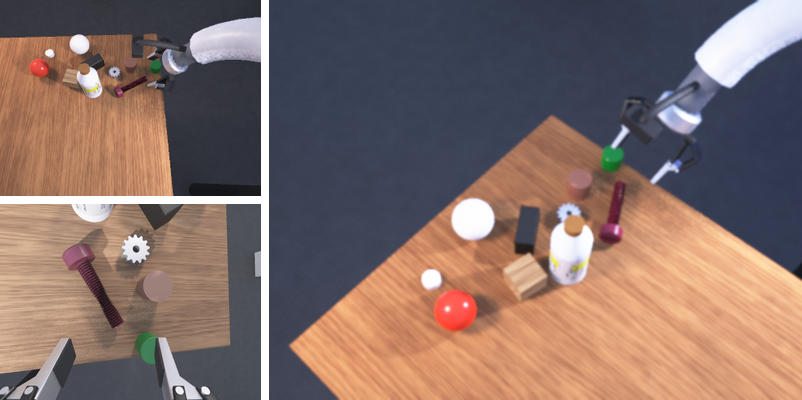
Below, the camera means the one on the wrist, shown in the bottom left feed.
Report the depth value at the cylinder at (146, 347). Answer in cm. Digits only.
18.7

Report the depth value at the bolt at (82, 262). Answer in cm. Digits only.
17.6

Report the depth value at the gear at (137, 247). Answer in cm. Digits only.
20.4

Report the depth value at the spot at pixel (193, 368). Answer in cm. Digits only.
119.1

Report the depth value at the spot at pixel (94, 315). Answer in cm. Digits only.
20.5

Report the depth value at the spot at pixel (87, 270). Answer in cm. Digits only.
17.6

